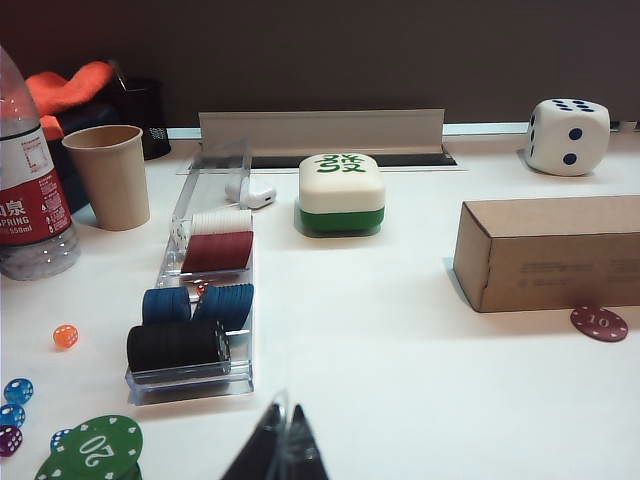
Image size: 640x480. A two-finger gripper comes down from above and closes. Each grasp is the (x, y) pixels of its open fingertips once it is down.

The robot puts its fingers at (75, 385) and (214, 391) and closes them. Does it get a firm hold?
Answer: No

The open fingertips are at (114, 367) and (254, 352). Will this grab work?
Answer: Yes

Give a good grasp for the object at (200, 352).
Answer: [[124, 351], [256, 350]]

